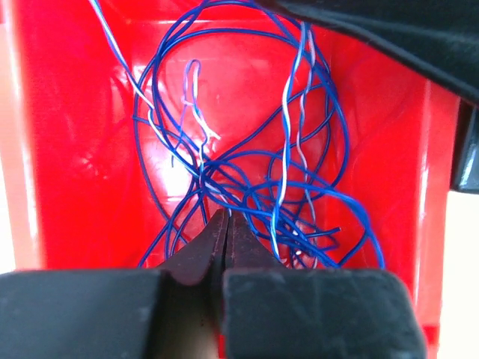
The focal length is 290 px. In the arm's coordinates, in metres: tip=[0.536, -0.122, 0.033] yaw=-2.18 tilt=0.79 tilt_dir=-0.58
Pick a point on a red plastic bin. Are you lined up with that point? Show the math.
Red plastic bin: at (84, 212)
Spot straight below the gripper: (230, 213)
Gap right in the image ≈ -0.053 m
Gap up in the image ≈ 0.009 m
Image right, in the arm's axes = (cos(yaw), sin(yaw)) = (cos(-2.18), sin(-2.18)) = (-0.572, -0.820)
Image up, in the arm's axes = (-sin(yaw), cos(yaw)) = (0.820, -0.572)
Move = gap right * image right + gap up * image up = -0.053 * (-0.572, -0.820) + 0.009 * (0.820, -0.572) = (0.038, 0.038) m
Target = tip + move = (0.536, -0.122) + (0.038, 0.038) = (0.574, -0.084) m
Distance to move = sqrt(0.038^2 + 0.038^2) = 0.054 m
Lined up (within 0.02 m)? 0.054 >= 0.02, so no
